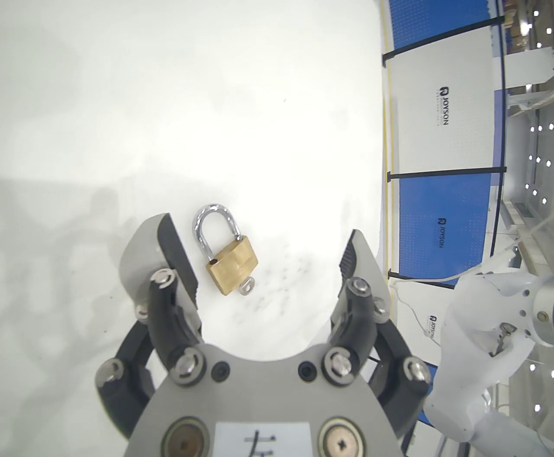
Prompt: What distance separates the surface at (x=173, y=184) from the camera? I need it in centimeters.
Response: 15.0cm.

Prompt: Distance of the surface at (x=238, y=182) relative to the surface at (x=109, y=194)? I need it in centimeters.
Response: 10.1cm.

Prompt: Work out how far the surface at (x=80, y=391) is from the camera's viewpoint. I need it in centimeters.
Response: 12.0cm.

